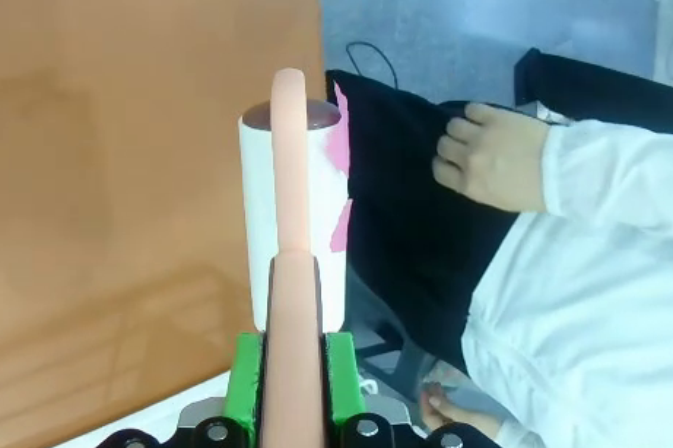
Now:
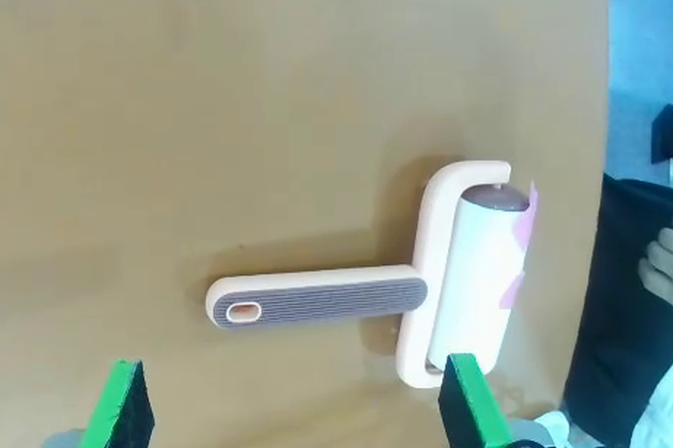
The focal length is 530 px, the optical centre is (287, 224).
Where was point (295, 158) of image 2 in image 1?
out of view
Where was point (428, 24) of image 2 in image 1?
out of view
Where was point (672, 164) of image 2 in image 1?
[538, 106]
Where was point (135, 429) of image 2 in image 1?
on the gripper
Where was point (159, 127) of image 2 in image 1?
out of view
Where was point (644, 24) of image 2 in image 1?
out of view
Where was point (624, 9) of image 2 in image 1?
out of view
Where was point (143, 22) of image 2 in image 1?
out of view
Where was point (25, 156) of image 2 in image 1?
out of view
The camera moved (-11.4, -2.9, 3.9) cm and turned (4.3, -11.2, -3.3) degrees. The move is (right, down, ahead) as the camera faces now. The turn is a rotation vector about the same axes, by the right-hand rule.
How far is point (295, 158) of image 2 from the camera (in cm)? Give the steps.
Match in image 1: out of view, so can't triangulate
Depth ≈ 24.5 cm
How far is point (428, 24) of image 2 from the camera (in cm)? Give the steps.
Match in image 1: out of view, so can't triangulate
Depth ≈ 24.2 cm
